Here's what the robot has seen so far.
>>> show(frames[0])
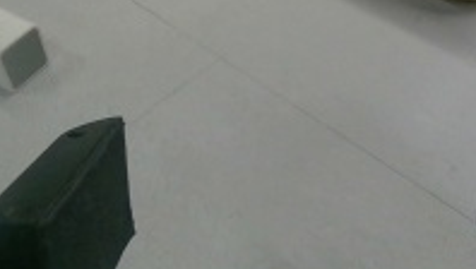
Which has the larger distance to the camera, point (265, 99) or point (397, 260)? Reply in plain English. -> Point (265, 99) is farther.
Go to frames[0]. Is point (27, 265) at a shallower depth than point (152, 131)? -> yep
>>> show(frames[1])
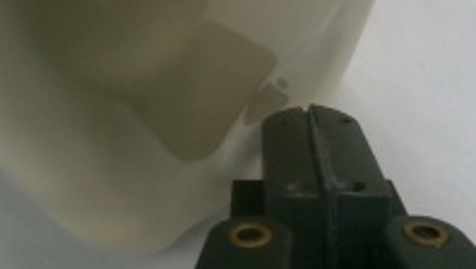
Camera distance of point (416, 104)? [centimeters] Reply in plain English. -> Around 13.9 centimeters.
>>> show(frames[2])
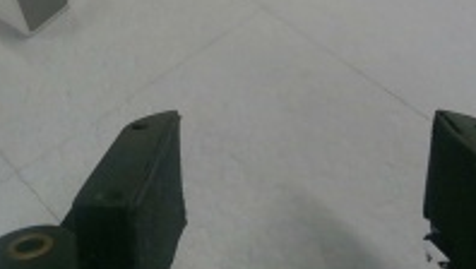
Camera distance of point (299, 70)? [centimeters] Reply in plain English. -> Somewhere near 15.9 centimeters.
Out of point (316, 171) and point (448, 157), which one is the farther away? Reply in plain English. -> That would be point (316, 171).
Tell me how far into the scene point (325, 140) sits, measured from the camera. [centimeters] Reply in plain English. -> Estimated at 14.4 centimeters.
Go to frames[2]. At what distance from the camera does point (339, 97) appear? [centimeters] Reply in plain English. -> It's roughly 15.4 centimeters from the lens.
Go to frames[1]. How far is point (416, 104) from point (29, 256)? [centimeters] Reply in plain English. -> Roughly 10.3 centimeters.
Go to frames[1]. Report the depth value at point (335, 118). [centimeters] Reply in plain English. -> Somewhere near 10.2 centimeters.
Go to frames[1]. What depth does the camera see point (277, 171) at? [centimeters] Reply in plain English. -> Roughly 8.4 centimeters.
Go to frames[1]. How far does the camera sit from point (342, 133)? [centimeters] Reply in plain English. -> About 9.5 centimeters.
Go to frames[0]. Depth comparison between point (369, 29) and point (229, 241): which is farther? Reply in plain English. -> My answer is point (369, 29).
